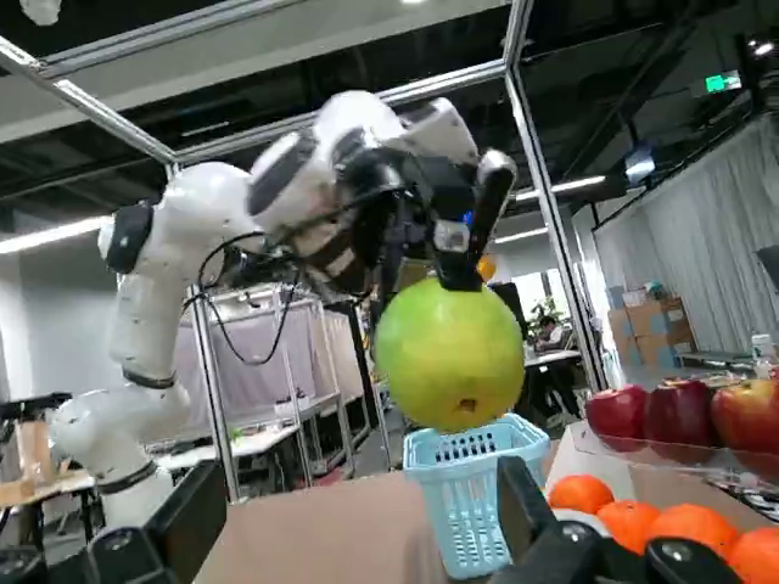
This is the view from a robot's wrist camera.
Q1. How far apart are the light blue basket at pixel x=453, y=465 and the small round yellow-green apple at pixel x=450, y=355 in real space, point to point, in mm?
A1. 456mm.

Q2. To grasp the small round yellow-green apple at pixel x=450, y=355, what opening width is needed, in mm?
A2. 90mm.

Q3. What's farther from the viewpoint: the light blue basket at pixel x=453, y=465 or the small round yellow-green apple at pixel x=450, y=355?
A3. The light blue basket.

